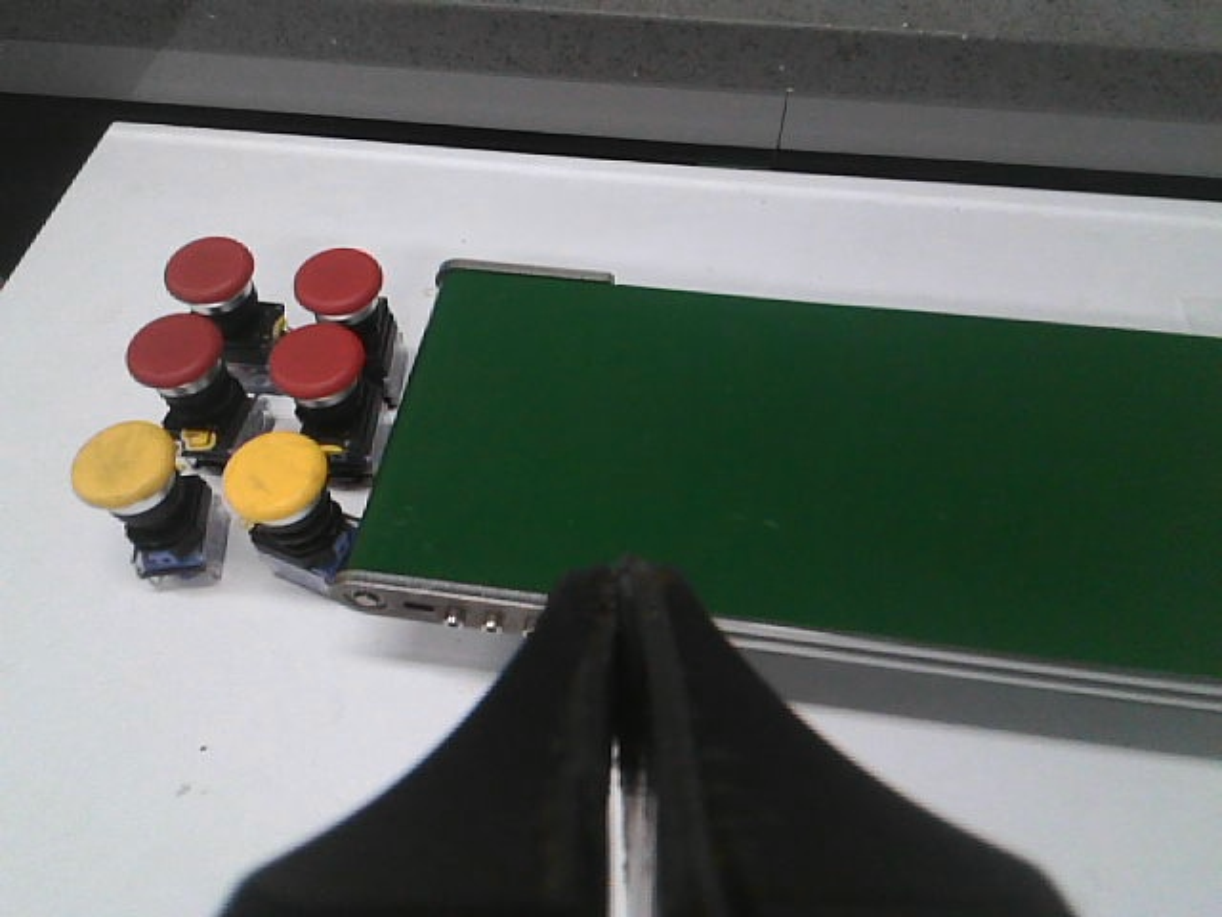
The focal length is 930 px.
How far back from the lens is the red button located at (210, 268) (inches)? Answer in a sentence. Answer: Measured from the camera, the red button located at (210, 268) is 16 in away.
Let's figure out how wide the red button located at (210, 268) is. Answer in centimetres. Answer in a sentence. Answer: The true width of the red button located at (210, 268) is 4 cm.
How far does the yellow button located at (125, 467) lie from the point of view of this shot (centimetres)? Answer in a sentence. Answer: The distance between the lens and the yellow button located at (125, 467) is 35 cm.
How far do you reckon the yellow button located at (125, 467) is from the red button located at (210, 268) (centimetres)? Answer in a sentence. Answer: The direct distance between the yellow button located at (125, 467) and the red button located at (210, 268) works out to 10 cm.
